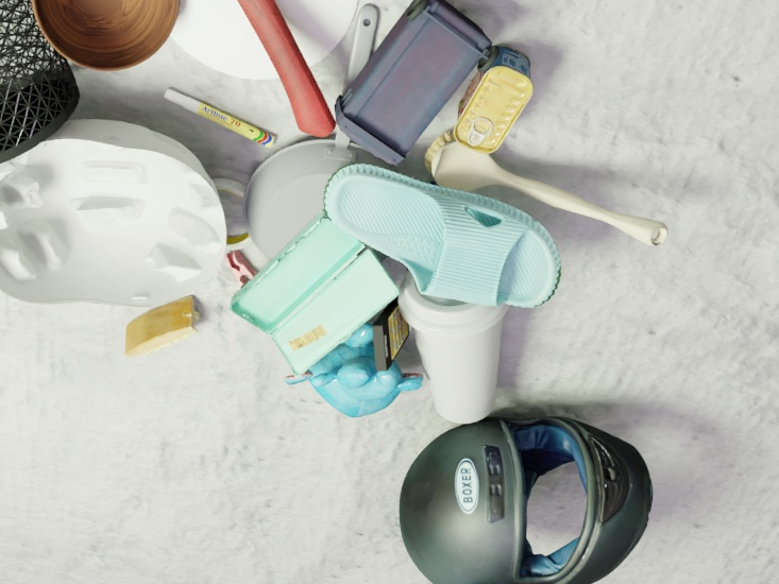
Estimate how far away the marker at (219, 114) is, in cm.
111.2
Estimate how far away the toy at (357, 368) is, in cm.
122.7
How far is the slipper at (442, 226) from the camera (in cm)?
105.4
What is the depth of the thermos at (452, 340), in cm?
120.2
